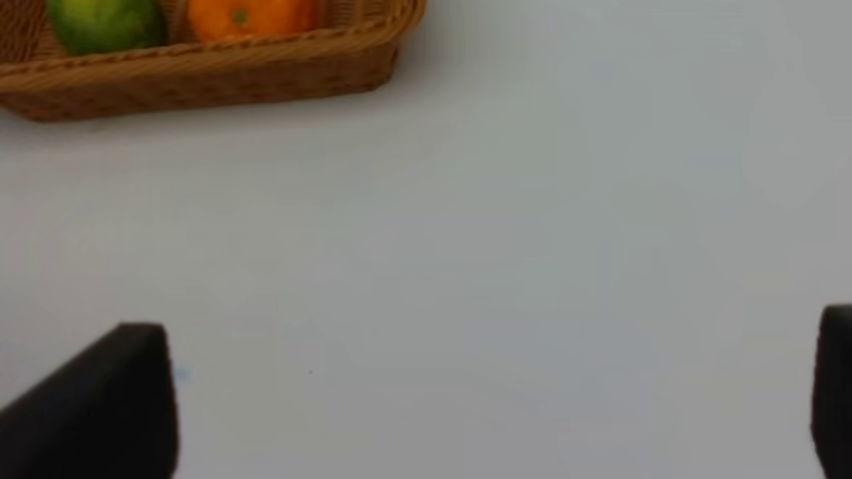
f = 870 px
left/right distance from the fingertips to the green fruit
left 20.8 cm
